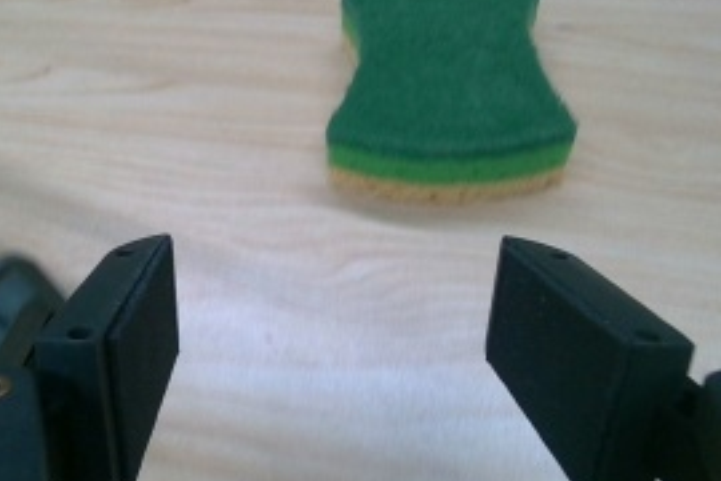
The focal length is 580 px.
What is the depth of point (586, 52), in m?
0.23
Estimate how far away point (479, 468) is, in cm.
14.8
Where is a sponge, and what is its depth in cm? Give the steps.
Position in the image: (452, 129)
Endpoints: (351, 85), (548, 85)
Span in pixels = 548 − 351 = 197 px
Real span ≈ 6.3 cm
Depth = focal length × real span ÷ span in pixels = 580 × 6.3 ÷ 197 = 18.5 cm
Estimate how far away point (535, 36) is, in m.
0.24
